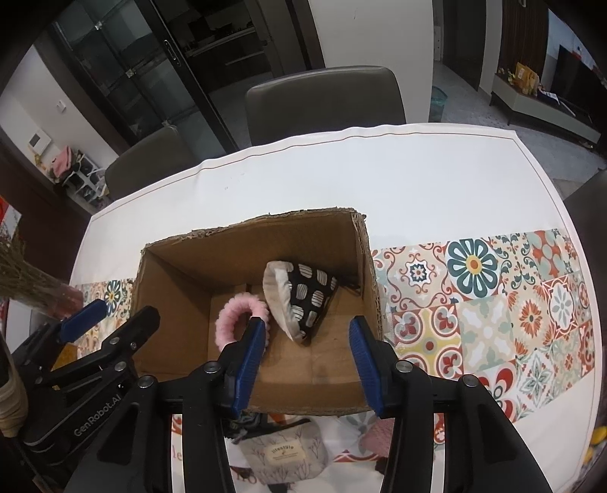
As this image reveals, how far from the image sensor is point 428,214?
32.7cm

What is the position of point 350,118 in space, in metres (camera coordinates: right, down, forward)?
(0.100, -0.329, 0.461)

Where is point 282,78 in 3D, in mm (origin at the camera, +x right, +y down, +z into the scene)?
(-57, -429, 425)

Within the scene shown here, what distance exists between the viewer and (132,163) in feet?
1.707

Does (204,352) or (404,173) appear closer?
(204,352)

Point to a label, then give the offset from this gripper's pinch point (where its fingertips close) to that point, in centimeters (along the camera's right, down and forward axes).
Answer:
(285,451), offset (-2.8, 19.5, 8.6)

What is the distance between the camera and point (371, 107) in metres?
0.436

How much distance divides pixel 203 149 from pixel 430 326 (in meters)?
1.757

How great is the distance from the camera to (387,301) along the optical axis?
29.1cm

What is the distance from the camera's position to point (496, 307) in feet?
0.805

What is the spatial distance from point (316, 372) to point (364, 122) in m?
0.511

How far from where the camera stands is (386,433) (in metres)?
0.187

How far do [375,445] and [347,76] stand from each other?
2.131ft

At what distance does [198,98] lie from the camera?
107.2 centimetres

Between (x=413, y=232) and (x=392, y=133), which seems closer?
(x=413, y=232)

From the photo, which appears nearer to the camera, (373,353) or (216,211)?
(373,353)

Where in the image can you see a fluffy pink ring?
(228, 319)

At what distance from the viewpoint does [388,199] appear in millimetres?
354

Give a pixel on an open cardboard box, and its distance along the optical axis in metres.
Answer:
(171, 288), 0.257 metres

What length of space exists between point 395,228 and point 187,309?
0.317 metres
